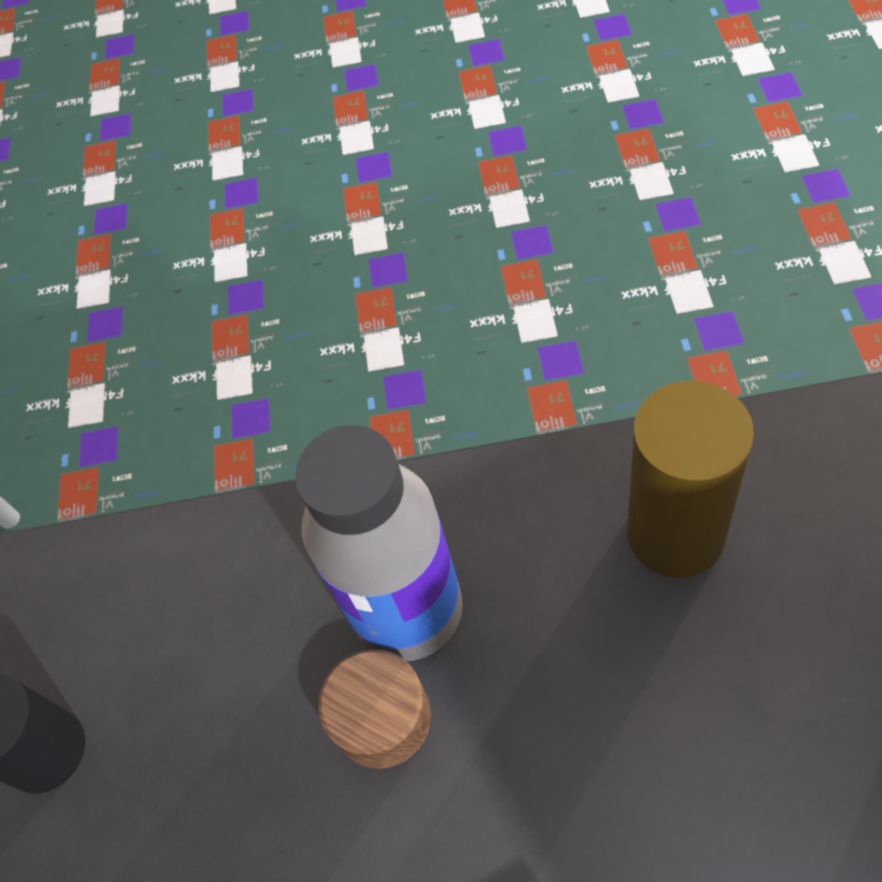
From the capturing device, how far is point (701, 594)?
0.372m

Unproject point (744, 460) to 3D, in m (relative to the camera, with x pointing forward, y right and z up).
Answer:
(0.314, 0.095, -0.006)

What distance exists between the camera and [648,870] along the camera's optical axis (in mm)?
327

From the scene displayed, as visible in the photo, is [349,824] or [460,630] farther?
[460,630]

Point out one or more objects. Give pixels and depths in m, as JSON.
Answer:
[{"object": "bottle", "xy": [377, 542], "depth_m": 0.299}]

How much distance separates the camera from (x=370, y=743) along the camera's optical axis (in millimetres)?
336

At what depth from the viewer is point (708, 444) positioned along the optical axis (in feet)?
1.034

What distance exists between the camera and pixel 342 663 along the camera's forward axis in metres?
0.351

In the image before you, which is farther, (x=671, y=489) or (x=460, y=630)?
(x=460, y=630)

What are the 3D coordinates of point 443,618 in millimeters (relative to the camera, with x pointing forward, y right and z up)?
(358, 1, -64)

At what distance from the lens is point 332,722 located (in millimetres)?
341

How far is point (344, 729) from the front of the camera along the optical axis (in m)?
0.339

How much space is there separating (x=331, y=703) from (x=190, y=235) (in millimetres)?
1393

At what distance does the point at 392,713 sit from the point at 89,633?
136 millimetres

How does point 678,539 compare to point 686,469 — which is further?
point 678,539

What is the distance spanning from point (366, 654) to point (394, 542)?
68 millimetres

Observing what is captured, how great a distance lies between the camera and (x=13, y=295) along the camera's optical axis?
5.266 feet

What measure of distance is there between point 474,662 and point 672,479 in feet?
0.356
